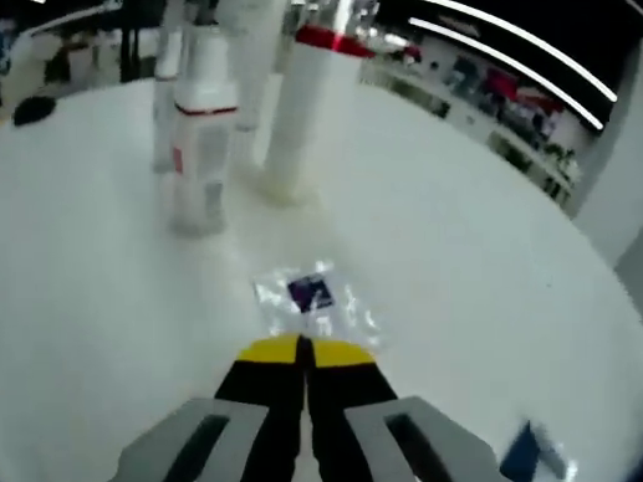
Q1. Please determine whether the point at (277, 237) is closer to the camera than the point at (338, 60). Yes or no?
A1. no

Q2. Please determine whether the point at (147, 283) is closer to the camera than the point at (454, 272). Yes or no?
A2. yes

Q3. Please determine whether the red-capped bottle at (301, 111) is closer to the camera than the point at (493, 107). Yes or no?
A3. yes

